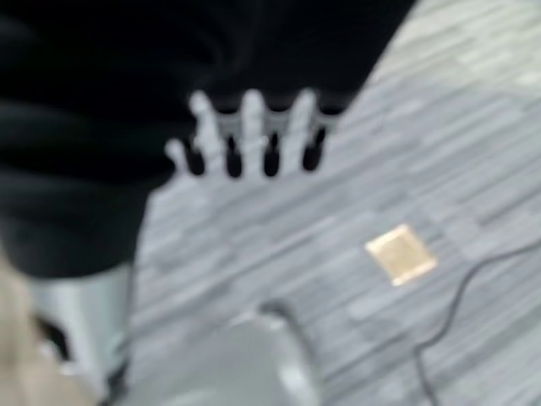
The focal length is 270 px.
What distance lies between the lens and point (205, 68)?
0.214 ft

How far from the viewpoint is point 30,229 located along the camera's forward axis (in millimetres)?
105

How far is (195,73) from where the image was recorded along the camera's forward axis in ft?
0.218

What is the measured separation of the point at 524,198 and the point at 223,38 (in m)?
0.792

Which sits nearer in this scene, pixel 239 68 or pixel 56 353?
pixel 239 68

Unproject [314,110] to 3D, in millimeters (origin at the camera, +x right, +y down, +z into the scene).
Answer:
(21, -39, 99)

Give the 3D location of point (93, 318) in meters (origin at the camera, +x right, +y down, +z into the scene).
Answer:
(-0.091, 0.057, 0.148)

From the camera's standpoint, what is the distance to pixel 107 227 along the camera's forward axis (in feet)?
0.386

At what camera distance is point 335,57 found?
79 mm

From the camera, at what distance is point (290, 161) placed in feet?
2.241

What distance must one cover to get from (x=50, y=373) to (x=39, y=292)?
13.1 centimetres

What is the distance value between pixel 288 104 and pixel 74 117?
7.0 centimetres

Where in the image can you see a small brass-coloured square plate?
[401,253]

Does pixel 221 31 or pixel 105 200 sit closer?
pixel 221 31

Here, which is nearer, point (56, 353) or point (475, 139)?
point (56, 353)

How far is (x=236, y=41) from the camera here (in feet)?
0.217

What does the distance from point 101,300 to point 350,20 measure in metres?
0.163

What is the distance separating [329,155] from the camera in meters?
0.681
